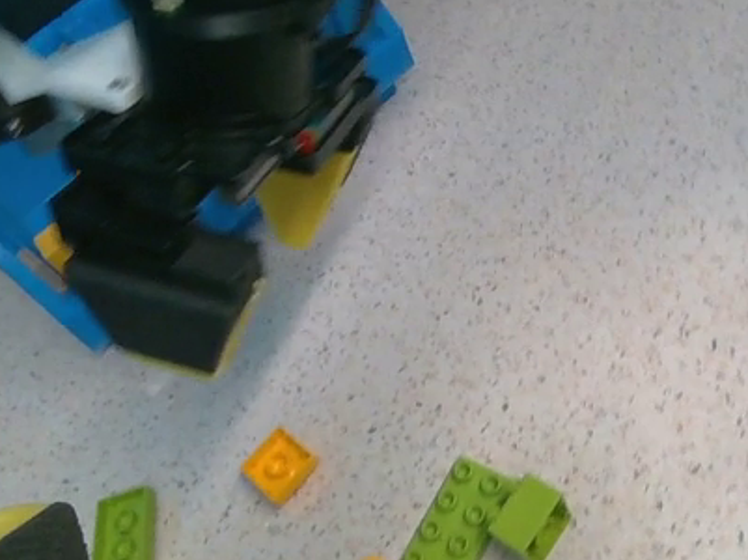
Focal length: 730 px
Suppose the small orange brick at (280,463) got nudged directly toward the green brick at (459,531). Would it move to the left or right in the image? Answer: Right.
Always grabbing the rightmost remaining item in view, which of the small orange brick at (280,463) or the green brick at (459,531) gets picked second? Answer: The small orange brick.
